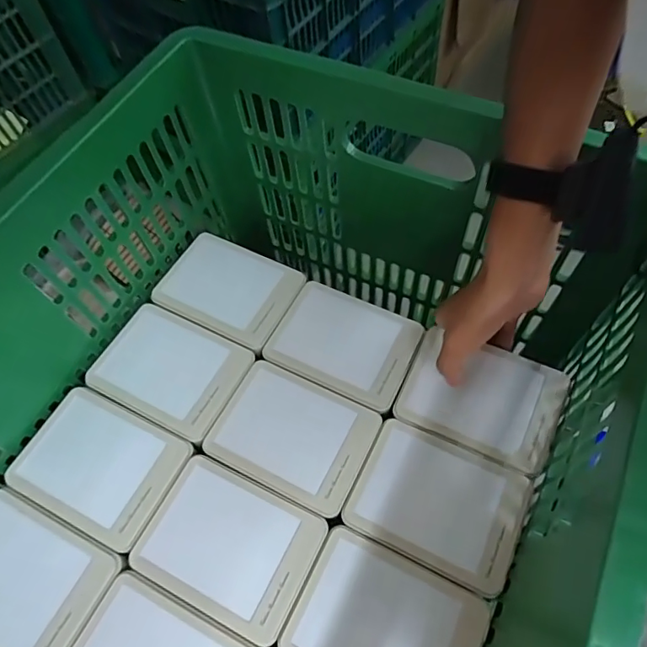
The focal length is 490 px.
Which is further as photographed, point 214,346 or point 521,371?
point 214,346

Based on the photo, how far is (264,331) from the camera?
502 mm

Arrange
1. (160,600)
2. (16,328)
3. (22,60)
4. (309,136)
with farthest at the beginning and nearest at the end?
(22,60), (309,136), (16,328), (160,600)

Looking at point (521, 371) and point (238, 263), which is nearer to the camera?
point (521, 371)

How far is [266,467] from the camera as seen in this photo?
434mm

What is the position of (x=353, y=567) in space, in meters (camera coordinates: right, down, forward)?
(0.024, 0.197, 0.387)

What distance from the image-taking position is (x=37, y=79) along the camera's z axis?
0.960 m

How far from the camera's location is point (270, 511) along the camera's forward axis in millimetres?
414

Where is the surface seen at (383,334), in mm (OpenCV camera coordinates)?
(61, 12, 490)

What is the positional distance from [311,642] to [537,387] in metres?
0.286

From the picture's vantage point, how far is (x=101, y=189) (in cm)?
44.7

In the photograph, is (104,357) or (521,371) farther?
(104,357)

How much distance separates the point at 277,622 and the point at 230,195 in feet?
1.610

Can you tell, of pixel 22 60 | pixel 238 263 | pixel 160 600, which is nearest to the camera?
pixel 160 600

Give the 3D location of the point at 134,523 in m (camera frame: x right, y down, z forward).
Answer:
(-0.160, 0.170, 0.417)

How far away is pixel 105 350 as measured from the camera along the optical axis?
0.499 metres

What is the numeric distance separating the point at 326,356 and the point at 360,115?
223 mm

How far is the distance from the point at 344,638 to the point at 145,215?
417 millimetres

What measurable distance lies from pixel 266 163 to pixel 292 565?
0.406 meters

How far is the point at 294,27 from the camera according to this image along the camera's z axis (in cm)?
79.8

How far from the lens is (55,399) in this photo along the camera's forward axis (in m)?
0.480

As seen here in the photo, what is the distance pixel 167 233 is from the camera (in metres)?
0.532

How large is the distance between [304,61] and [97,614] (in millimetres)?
479
